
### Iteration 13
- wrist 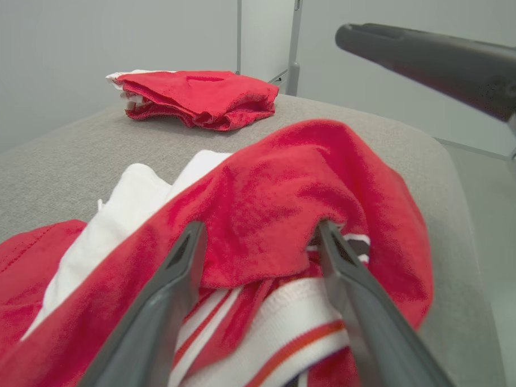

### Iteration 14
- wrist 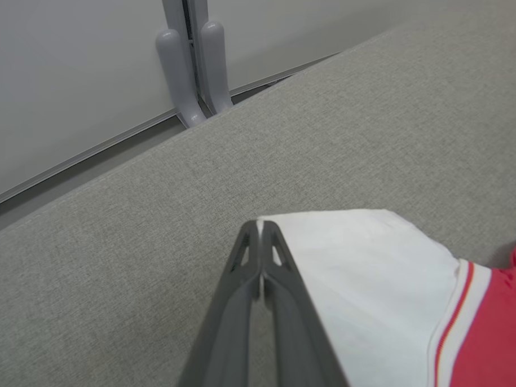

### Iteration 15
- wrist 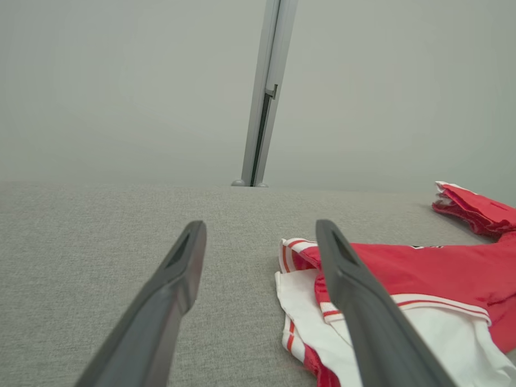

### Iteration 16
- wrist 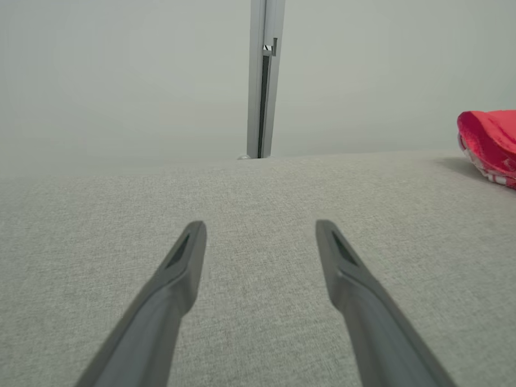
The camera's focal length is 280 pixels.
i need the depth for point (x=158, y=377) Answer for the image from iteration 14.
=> The camera is 14.4 cm from point (x=158, y=377).
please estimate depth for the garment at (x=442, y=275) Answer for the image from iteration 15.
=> That's 28.5 cm.
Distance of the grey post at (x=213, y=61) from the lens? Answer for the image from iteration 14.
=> Depth: 49.6 cm.
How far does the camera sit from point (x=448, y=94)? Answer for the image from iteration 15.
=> 77.5 cm or so.
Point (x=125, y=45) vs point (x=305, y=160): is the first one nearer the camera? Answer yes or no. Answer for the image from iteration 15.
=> Yes
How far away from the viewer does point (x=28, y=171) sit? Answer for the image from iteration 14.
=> The camera is 46.8 cm from point (x=28, y=171).
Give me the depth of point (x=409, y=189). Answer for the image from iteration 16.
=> About 30.9 cm from the camera.
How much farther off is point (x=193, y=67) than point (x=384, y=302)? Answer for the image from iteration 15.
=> 57.7 cm, approximately.
